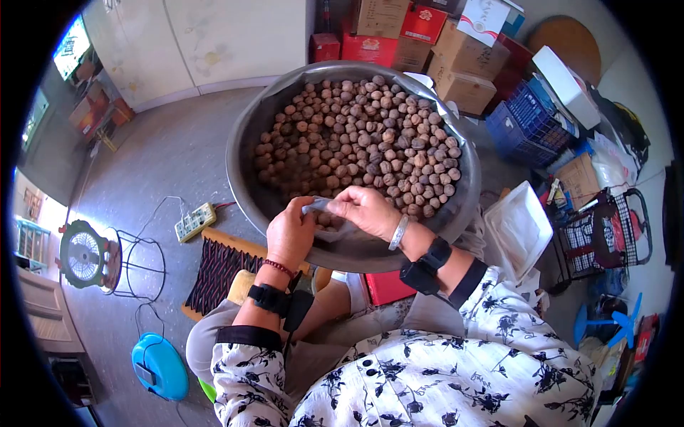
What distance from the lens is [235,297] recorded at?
42.4cm

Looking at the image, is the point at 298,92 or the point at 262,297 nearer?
the point at 262,297

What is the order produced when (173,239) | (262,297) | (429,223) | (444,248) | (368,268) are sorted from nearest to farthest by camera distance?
(262,297), (444,248), (368,268), (429,223), (173,239)

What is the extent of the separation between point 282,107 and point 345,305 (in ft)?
2.013

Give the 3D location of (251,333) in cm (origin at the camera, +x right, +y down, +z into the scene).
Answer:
(-14.0, 16.9, 26.6)

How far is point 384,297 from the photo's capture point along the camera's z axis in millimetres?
531

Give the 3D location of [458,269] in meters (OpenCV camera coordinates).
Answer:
(0.181, 0.085, 0.317)

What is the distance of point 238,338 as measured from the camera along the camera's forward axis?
0.830 feet

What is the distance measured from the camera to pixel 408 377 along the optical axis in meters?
0.213

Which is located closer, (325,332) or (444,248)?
(444,248)

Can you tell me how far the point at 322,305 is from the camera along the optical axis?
0.511m

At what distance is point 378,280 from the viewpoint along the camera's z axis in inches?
21.00

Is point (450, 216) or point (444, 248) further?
point (450, 216)

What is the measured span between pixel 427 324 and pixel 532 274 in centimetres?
52.2

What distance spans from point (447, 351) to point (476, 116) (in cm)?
158.9

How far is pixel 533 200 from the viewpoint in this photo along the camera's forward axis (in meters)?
0.594

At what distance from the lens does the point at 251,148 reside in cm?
54.6

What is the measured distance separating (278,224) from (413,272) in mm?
225

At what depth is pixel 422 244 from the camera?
324 mm

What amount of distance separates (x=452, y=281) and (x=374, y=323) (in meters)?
0.251

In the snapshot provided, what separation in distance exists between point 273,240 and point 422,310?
0.363 metres

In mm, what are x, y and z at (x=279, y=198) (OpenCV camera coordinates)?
(-174, -48, 547)

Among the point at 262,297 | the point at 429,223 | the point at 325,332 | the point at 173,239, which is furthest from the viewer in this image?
the point at 173,239
